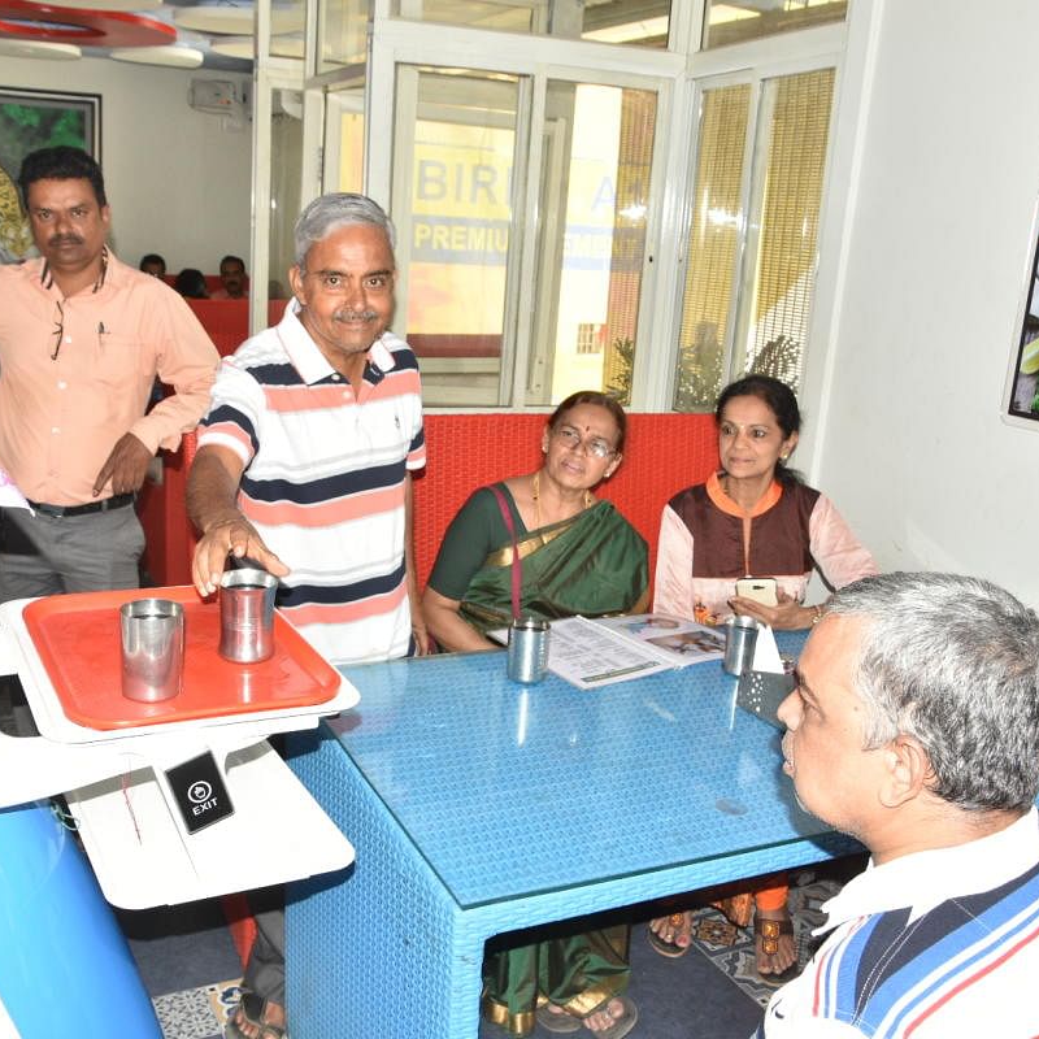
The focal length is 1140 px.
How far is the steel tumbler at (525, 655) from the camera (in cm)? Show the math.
Endpoints: (528, 616), (525, 684)
Real size ≈ 12.4 cm
Apparent size = sqrt((528 - 525)^2 + (684 - 616)^2) = 68 px
Distance = focal length * real size / apparent size = 1140 * 12.4 / 68 = 207.9 cm
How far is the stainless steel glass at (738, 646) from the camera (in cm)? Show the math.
Endpoints: (743, 615), (738, 677)
Real size ≈ 11.8 cm
Apparent size = sqrt((743 - 738)^2 + (677 - 615)^2) = 62 px
Distance = focal length * real size / apparent size = 1140 * 11.8 / 62 = 217.0 cm
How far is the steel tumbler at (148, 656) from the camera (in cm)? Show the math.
Endpoints: (151, 597), (155, 703)
Real size ≈ 12.7 cm
Apparent size = sqrt((155 - 151)^2 + (703 - 597)^2) = 106 px
Distance = focal length * real size / apparent size = 1140 * 12.7 / 106 = 136.6 cm
